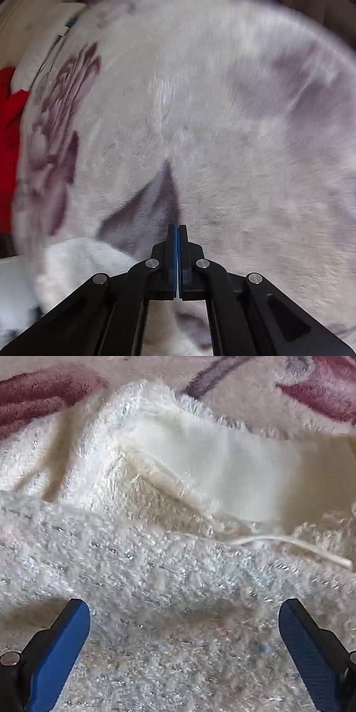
[request] How far into the scene is the surface at (315, 497), counting from the camera (millimetres)? Reply in plain English.
[reply] I'd say 182 mm.
[request] Find the real distance, not the image one, between the surface at (67, 381) and the surface at (207, 583). (Unit: millimetres) Reply in plain English.
[reply] 212 mm or so.
[request] Please tell me the depth of the surface at (17, 706) as seen from the camera. (Unit: millimetres) Reply in plain English.
[reply] 50 mm or so.
[request] what is distance between the surface at (310, 491) and the surface at (315, 497)
(Unit: millimetres) Reply in plain English.
[reply] They're about 6 mm apart.
[request] how far away is the surface at (17, 706) from the surface at (193, 442)
(Unit: millimetres) Reply in plain English.
[reply] That's roughly 177 mm.
[request] What is the range offset of the surface at (193, 442) behind the surface at (220, 581) (millimetres)? Reply in plain English.
[reply] by 62 mm
[request] In terms of distance from the camera, does the surface at (67, 381) exceed the surface at (207, 583)? (Y/N)
[reply] Y
[request] the surface at (310, 491) further than 420 mm from cam
(Y/N)
[reply] N
